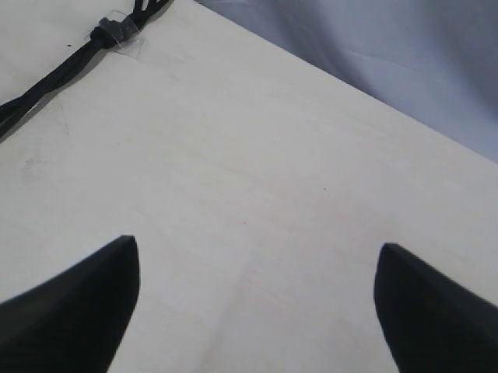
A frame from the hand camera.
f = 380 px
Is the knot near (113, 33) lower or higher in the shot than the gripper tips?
Higher
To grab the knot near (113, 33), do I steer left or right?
Left
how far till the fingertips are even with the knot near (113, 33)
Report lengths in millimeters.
Around 317mm
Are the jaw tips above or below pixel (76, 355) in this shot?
Above
